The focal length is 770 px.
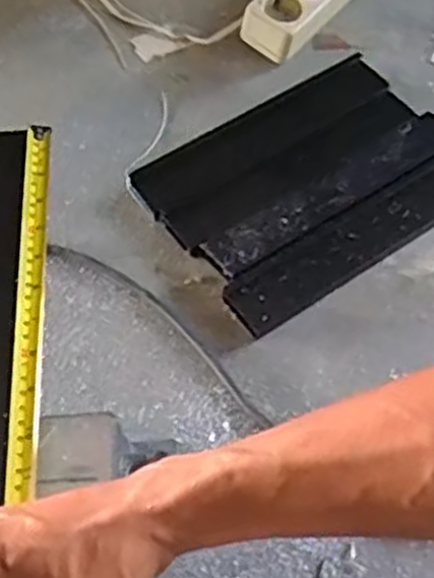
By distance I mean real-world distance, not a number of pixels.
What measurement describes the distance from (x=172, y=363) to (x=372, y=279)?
173mm

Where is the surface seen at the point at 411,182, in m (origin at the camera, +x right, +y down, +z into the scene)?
(0.161, -0.089, 0.652)

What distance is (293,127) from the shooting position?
699mm

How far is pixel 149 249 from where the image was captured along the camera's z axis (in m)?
0.64

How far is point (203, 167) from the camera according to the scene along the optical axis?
26.34 inches

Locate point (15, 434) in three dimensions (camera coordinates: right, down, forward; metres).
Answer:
(-0.121, 0.088, 0.463)

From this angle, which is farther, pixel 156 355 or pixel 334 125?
pixel 334 125

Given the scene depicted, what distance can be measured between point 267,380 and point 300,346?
0.122 feet

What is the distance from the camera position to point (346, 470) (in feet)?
1.16

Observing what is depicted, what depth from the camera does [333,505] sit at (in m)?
0.36

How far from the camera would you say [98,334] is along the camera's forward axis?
60.2 centimetres

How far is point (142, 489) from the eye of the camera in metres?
0.37

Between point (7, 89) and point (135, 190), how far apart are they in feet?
0.62

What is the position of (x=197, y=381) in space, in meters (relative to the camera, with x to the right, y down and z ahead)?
(-0.015, 0.069, 0.579)

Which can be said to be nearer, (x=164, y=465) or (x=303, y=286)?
(x=164, y=465)

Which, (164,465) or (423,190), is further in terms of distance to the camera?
(423,190)

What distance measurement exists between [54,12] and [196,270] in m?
0.36

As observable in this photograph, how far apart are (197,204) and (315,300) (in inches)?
4.98

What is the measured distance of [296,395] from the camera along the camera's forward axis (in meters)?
0.57

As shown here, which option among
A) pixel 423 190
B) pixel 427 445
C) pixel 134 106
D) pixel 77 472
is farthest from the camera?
pixel 134 106

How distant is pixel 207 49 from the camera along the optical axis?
769mm

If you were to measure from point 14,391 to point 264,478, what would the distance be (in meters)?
0.19

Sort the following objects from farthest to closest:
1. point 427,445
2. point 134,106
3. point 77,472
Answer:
1. point 134,106
2. point 77,472
3. point 427,445
